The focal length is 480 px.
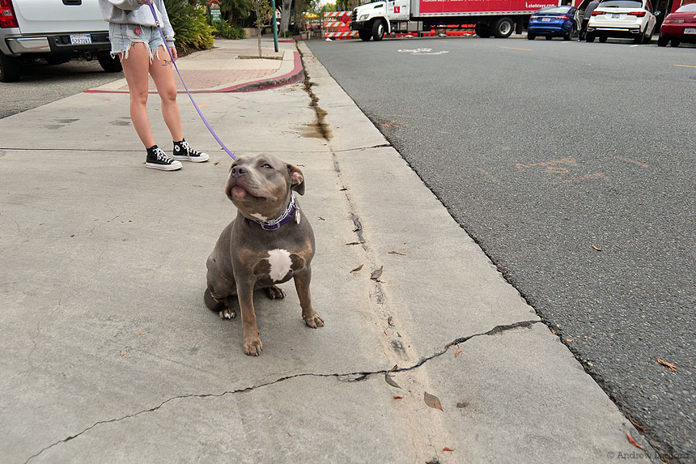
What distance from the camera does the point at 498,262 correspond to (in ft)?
8.98

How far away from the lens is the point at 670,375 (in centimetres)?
187

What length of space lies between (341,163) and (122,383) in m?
3.01

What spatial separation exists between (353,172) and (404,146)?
3.22 ft

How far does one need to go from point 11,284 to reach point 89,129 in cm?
357

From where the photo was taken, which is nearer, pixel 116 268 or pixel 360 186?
pixel 116 268

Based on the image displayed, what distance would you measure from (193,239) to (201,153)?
180 centimetres

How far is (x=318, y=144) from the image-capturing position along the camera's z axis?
16.7ft

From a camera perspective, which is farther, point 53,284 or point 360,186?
point 360,186

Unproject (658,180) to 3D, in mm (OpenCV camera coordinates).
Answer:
(2508, -413, 3888)

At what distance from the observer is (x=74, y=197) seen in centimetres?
349

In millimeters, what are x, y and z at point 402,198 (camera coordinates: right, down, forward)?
(416, -254, 3653)

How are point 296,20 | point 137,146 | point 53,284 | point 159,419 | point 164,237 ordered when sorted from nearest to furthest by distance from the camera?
point 159,419 < point 53,284 < point 164,237 < point 137,146 < point 296,20

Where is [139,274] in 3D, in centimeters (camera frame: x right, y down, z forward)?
(-111, 23, 254)

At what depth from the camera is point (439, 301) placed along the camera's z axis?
237 cm

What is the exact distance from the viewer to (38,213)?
3.21 metres

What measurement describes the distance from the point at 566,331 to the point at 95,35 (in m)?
9.31

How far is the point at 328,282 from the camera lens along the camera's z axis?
2.56 m

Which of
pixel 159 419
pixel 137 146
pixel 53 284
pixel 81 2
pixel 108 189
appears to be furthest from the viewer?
pixel 81 2

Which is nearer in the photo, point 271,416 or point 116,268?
point 271,416

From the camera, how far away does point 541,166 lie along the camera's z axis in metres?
4.31

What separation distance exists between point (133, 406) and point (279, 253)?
767 mm

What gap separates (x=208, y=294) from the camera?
2275 mm
